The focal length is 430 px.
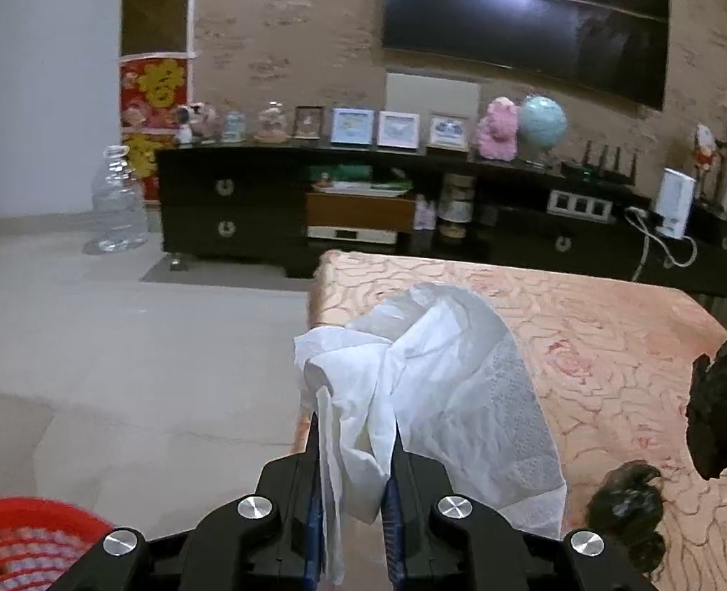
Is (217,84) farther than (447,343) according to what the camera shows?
Yes

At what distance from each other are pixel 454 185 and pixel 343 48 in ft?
2.30

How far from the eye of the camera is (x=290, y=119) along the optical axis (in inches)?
52.54

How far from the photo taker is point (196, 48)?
4.831ft

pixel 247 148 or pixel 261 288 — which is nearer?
pixel 247 148

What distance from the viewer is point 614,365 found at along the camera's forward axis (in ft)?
1.41

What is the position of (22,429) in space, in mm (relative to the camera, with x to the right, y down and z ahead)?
(-773, 293, 722)

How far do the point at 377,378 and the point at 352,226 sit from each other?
133.6 centimetres

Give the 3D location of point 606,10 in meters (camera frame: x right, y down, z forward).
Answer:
(0.992, -1.176, 1.269)

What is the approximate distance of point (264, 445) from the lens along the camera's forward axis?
80.8cm

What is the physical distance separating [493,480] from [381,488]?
0.03 metres

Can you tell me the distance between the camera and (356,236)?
1.44 meters

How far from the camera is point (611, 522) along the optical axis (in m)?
0.22

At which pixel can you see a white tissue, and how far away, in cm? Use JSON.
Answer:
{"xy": [440, 388], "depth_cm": 11.7}

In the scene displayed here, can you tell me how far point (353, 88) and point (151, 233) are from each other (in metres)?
1.06

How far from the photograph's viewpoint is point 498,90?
5.081 feet

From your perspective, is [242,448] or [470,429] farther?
[242,448]

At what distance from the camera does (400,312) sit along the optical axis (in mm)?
136
